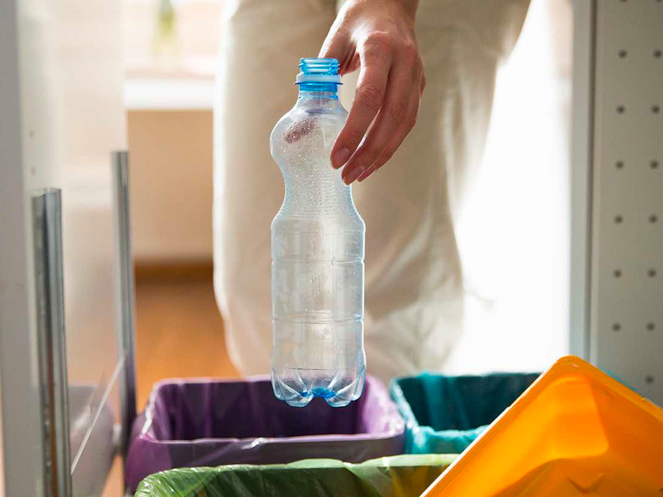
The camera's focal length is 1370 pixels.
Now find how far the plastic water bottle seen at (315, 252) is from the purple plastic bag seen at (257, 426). Around 205 mm
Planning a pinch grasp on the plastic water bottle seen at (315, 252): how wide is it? Around 59 mm
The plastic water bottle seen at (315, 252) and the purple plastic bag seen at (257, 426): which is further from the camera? The purple plastic bag
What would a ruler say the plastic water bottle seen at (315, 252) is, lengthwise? Around 225 mm
